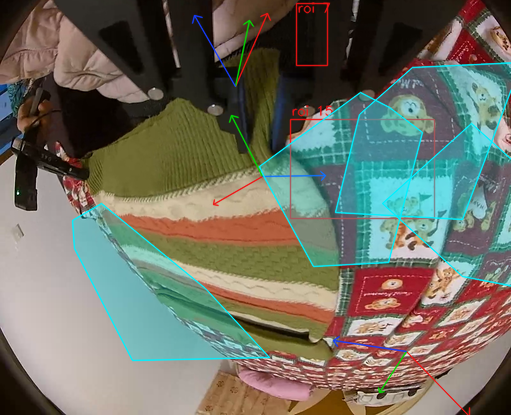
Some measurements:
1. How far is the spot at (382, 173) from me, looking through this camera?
4.1 inches
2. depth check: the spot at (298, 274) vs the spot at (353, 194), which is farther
The spot at (298, 274)
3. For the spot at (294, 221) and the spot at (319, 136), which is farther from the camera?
The spot at (294, 221)
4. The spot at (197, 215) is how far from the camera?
6.8 inches
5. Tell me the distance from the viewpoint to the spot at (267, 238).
6.3 inches
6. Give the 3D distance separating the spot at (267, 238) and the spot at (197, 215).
2.6 inches
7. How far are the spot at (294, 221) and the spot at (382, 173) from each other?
2.8 inches
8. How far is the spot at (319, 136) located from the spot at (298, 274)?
5.0 inches
